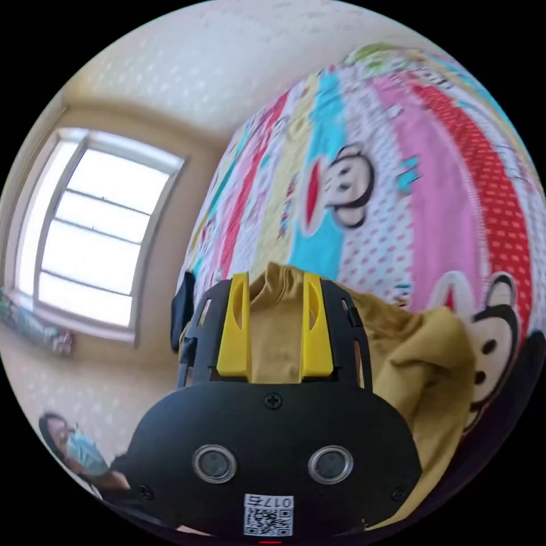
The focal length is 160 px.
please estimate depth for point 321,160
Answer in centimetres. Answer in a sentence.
It's 31.0cm away.
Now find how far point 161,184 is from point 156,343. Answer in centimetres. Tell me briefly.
Roughly 176.7cm in a straight line.
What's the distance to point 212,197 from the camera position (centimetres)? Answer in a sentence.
The camera is 92.2cm from point 212,197.
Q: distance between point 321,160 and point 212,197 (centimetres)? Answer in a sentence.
I get 83.3cm.
